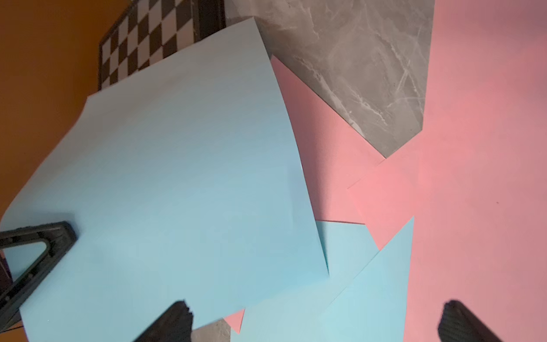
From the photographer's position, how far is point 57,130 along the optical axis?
0.61 meters

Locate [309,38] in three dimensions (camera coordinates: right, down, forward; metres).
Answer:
(0.037, -0.123, 0.281)

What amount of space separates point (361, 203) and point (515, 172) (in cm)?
10.9

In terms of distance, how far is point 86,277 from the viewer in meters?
0.27

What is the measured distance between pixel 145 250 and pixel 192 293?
52 millimetres

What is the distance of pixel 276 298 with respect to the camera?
29.5 cm

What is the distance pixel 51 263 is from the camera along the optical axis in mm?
235

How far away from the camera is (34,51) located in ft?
1.84

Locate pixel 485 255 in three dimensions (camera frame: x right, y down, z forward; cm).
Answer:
(13.5, 5.0, 17.1)

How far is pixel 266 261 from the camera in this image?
262mm

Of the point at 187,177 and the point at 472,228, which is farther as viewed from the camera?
the point at 187,177

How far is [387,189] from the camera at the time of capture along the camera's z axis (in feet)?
0.72

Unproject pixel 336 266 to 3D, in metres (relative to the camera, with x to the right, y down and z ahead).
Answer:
(0.055, 0.075, 0.249)

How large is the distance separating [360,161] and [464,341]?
0.17 meters

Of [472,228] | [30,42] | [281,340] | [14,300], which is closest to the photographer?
[472,228]

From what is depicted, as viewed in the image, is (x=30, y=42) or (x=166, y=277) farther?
(x=30, y=42)

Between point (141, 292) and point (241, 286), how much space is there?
0.08m

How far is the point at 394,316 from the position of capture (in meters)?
0.21

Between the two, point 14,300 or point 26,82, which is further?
point 26,82

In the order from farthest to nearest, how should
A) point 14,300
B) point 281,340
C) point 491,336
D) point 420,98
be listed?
point 281,340, point 14,300, point 420,98, point 491,336

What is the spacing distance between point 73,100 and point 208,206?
0.51 m

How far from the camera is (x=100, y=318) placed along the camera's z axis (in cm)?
27.7

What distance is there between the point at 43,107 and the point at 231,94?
49.9 cm
